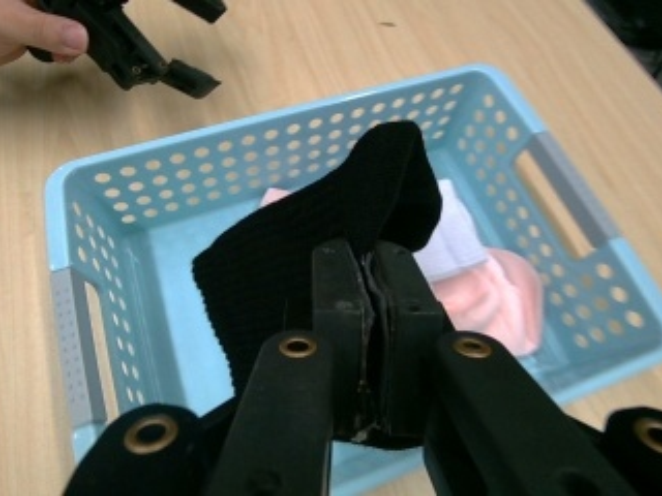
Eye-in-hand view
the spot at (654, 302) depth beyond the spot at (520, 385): 18 cm
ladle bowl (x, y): Not in view
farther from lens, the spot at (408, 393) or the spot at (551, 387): The spot at (551, 387)
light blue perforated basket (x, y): (129, 197)
